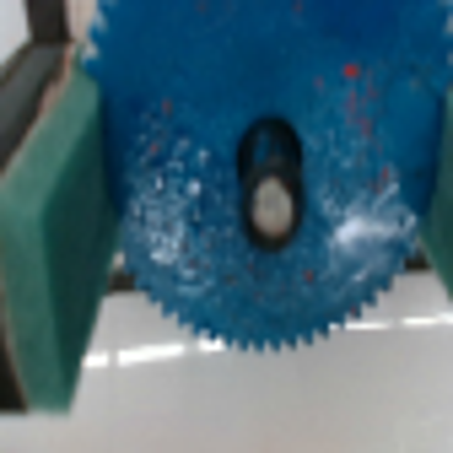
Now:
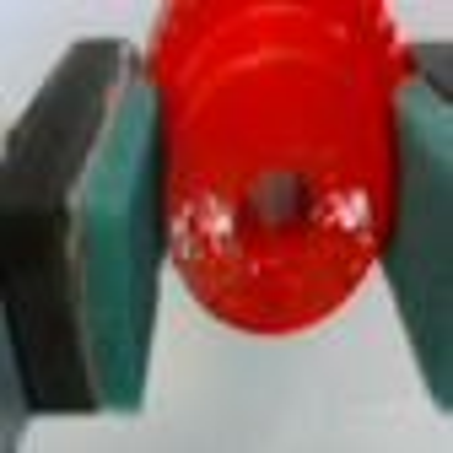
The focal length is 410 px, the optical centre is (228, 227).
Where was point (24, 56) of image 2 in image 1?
out of view
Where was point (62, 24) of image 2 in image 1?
out of view
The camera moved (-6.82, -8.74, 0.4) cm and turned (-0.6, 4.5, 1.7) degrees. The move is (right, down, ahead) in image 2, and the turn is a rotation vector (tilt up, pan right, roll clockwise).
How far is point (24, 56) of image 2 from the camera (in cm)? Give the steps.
Same point in image 1: out of view, so can't triangulate
Estimated depth ≈ 31.9 cm
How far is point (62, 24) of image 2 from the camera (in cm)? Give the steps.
Same point in image 1: out of view, so can't triangulate
Estimated depth ≈ 31.5 cm
